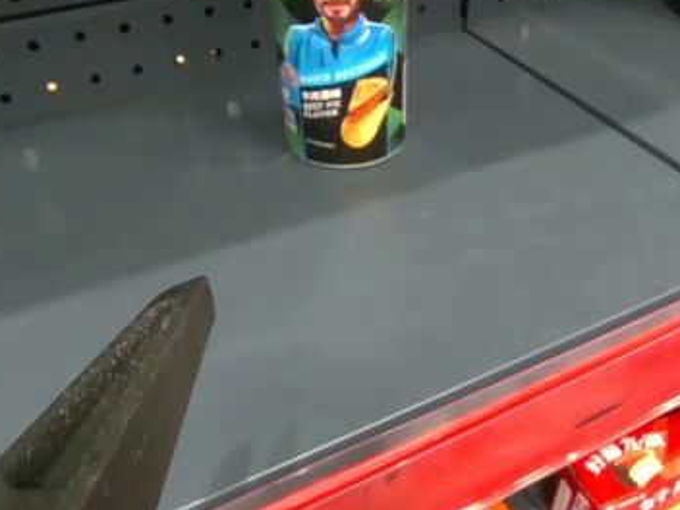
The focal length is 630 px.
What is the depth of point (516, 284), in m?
0.277
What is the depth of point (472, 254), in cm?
29.1
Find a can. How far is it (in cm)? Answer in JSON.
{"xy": [339, 24], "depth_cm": 29.7}
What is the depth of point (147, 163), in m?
0.342
